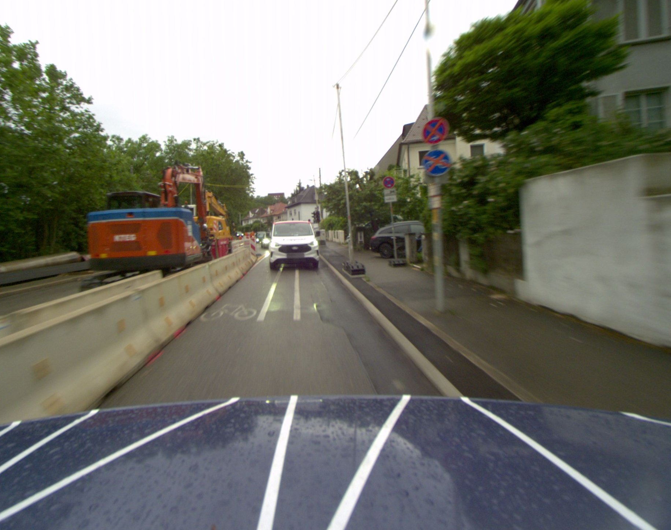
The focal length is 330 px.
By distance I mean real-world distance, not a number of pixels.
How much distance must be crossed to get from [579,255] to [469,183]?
2678 mm

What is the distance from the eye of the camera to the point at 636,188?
387 centimetres

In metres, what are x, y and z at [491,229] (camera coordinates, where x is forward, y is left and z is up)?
(6.67, -2.89, 0.70)

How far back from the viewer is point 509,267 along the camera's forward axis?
20.5ft

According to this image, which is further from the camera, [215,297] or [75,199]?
[75,199]

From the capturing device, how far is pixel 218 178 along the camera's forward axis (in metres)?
44.1

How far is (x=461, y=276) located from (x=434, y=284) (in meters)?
0.88

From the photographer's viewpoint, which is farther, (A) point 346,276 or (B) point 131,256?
(A) point 346,276

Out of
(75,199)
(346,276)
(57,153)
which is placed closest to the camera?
(346,276)

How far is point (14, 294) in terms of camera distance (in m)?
8.82

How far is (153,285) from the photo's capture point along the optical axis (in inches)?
236

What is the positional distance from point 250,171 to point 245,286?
4233 cm

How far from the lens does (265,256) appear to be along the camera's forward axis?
2058 centimetres

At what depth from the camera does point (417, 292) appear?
24.8 ft

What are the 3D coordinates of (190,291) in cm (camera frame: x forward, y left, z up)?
(618, 281, -52)

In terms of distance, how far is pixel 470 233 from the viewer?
694 cm

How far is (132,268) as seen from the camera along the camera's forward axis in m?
6.66

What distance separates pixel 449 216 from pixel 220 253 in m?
9.25

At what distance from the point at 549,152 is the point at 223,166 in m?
52.0

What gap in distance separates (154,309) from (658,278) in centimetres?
585

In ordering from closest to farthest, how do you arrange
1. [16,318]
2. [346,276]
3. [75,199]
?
[16,318], [346,276], [75,199]

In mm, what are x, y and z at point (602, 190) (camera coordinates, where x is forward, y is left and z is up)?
(4259, -3091, 898)

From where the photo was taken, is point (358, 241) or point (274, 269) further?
point (358, 241)
